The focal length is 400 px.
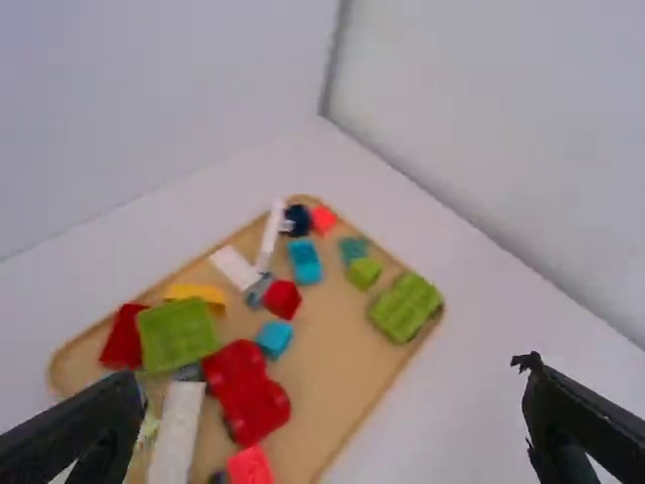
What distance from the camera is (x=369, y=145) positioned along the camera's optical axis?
2.395 feet

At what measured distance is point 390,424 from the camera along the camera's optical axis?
41.1cm

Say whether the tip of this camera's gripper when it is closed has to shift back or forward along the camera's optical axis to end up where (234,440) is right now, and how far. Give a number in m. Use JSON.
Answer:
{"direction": "forward", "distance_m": 0.262}

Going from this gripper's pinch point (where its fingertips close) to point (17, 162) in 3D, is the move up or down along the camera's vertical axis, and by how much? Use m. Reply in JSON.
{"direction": "up", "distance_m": 0.117}

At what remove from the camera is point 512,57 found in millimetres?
498

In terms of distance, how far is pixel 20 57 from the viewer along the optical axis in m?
0.335

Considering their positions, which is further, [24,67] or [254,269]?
[254,269]

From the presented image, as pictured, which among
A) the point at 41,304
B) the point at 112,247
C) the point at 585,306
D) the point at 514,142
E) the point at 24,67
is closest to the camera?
the point at 24,67

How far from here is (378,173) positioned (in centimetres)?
66.6

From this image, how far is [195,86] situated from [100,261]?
0.795ft

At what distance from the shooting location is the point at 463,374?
1.521ft

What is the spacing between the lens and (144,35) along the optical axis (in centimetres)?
40.1

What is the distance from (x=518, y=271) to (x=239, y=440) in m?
0.455

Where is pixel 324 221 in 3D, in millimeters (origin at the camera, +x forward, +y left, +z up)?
(541, 10, 34)

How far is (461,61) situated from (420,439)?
48.5 cm

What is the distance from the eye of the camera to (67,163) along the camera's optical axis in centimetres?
42.6

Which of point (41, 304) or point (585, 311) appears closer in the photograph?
point (41, 304)

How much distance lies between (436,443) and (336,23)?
0.629 metres

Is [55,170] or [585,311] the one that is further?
[585,311]

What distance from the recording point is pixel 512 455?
41.6 centimetres

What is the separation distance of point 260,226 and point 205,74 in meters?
0.203

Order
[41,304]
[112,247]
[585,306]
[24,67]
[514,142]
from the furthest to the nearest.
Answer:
[585,306]
[514,142]
[112,247]
[41,304]
[24,67]

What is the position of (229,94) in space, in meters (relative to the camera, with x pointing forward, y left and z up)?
(0.540, 0.140, 0.209)

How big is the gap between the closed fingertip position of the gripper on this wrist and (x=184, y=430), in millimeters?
318

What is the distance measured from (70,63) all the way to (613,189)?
625mm

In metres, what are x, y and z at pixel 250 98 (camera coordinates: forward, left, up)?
(0.575, 0.118, 0.216)

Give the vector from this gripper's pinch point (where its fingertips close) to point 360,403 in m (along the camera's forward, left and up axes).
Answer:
(0.321, -0.030, -0.133)
